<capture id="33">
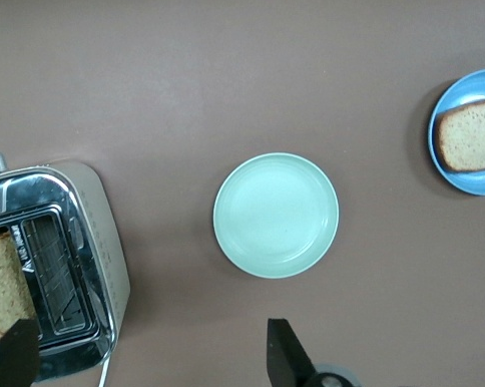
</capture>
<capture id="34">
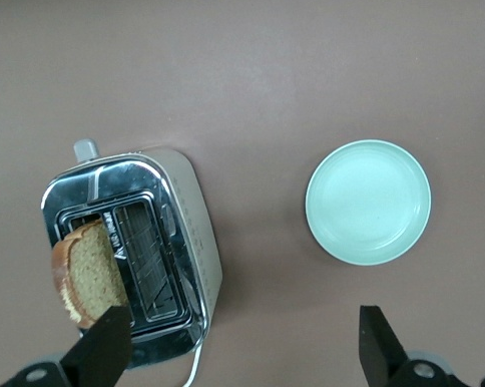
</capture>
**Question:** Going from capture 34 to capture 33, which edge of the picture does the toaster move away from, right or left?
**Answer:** right

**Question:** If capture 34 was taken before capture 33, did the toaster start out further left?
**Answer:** no

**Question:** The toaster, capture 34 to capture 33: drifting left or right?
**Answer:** left

